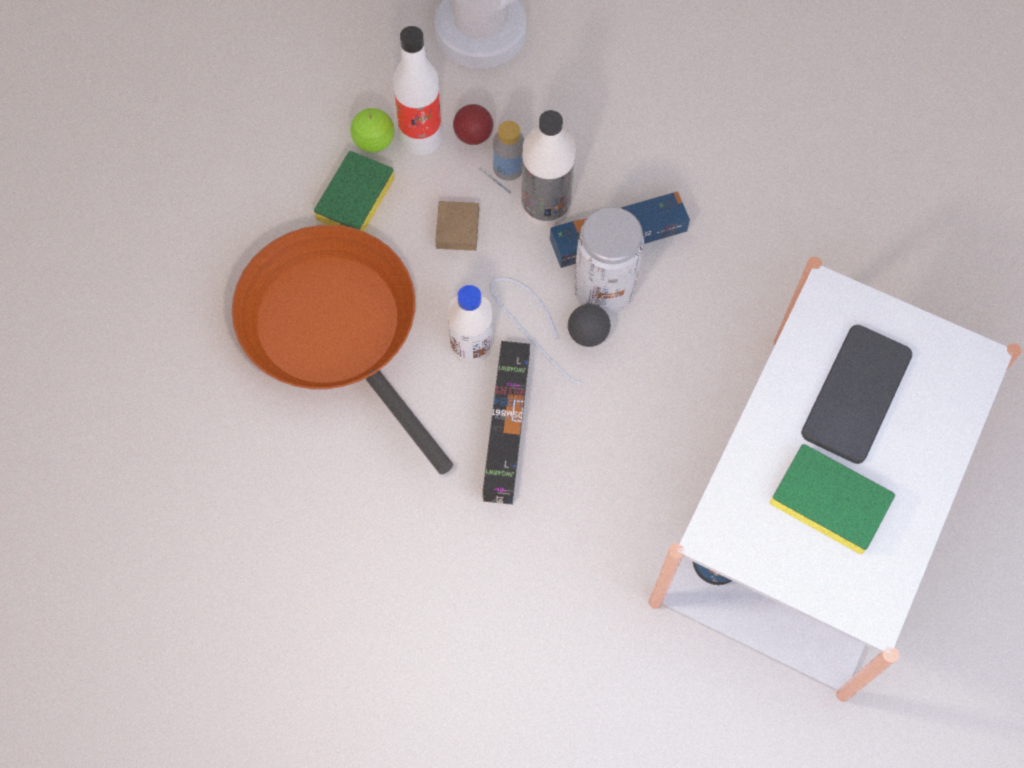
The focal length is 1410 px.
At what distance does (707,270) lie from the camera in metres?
1.916

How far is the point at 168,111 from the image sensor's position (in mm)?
2008

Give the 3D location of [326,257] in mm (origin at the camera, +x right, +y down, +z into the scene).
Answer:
(-252, -172, 1914)

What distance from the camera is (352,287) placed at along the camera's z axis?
1.896m

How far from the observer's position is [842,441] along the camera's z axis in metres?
1.571

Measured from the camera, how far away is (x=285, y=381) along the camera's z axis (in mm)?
1796

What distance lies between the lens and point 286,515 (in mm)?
1773

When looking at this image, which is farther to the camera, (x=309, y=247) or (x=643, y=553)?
(x=309, y=247)

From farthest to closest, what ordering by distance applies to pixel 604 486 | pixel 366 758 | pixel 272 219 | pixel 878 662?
pixel 272 219 > pixel 604 486 > pixel 366 758 > pixel 878 662

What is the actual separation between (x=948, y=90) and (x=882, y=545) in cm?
81.4

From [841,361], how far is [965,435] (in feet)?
0.523

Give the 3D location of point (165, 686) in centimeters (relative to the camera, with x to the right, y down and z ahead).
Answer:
(-41.5, 36.2, 168.7)

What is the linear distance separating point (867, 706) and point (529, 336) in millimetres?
630

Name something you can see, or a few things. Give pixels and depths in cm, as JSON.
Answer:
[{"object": "pan", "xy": [330, 316], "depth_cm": 187.9}, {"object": "bottle", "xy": [417, 96], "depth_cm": 185.5}]

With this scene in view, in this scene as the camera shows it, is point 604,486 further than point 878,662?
Yes

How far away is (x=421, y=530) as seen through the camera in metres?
1.767

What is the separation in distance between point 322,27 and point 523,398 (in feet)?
2.216

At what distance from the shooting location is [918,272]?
1.918 m
